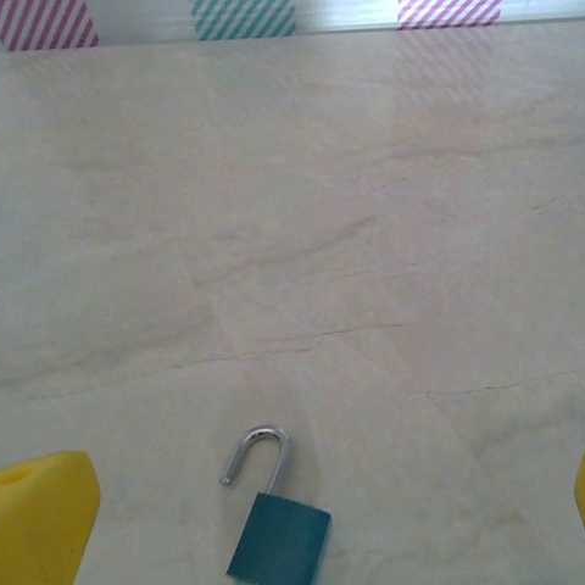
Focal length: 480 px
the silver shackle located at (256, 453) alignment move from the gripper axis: Left: 2.7 cm and down: 5.1 cm
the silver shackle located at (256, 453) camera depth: 16.7 cm
